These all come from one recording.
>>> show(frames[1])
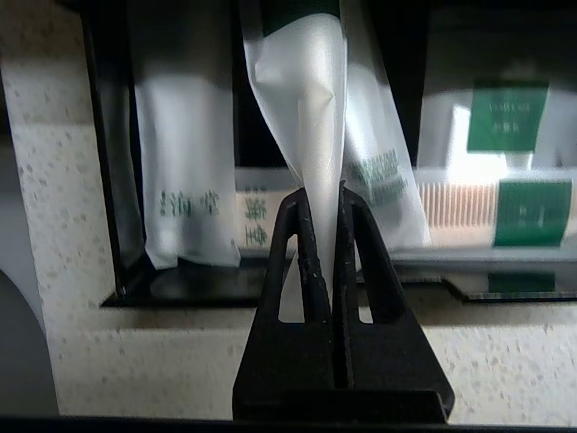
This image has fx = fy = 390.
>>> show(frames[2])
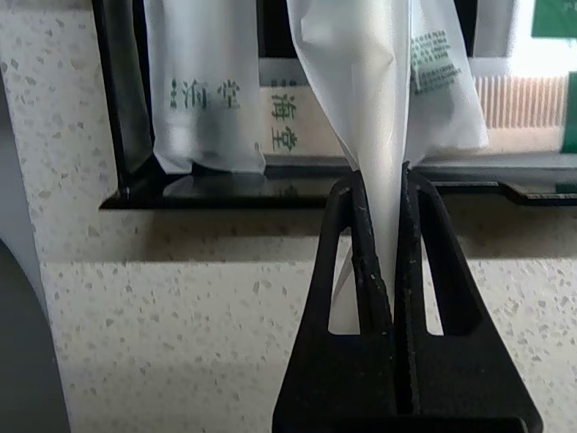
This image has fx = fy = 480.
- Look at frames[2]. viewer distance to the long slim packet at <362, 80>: 11.6cm
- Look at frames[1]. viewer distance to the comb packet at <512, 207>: 15.7cm
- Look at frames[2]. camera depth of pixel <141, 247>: 21.5cm
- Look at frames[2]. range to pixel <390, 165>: 12.0cm
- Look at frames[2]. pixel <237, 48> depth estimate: 15.9cm
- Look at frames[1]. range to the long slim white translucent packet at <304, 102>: 11.7cm
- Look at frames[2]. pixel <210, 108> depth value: 16.1cm
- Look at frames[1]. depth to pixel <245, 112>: 15.5cm
